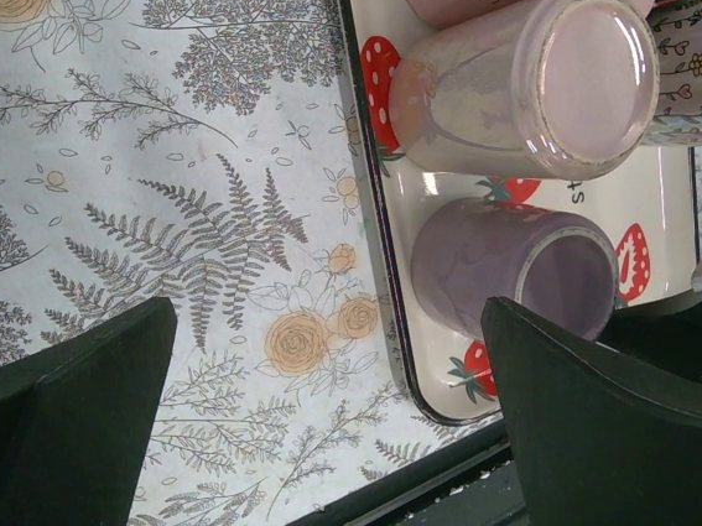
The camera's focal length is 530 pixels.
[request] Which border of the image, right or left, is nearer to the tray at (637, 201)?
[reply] right
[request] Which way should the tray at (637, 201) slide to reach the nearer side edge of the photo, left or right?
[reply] right
